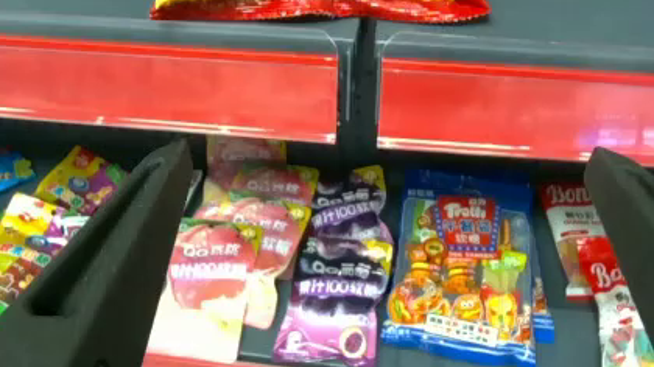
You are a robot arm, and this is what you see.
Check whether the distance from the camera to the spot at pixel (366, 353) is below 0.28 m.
no
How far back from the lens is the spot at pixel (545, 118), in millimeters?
219 mm
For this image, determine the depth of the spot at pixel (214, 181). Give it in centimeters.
70 cm
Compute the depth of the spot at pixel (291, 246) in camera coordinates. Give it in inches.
24 in
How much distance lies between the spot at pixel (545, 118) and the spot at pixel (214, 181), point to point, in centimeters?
54 cm
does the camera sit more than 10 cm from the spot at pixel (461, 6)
yes
